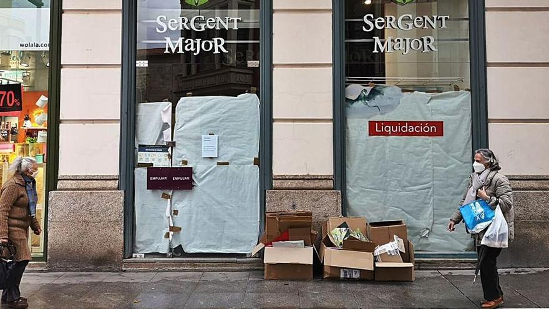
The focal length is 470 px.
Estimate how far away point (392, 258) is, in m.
6.34
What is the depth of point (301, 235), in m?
6.42
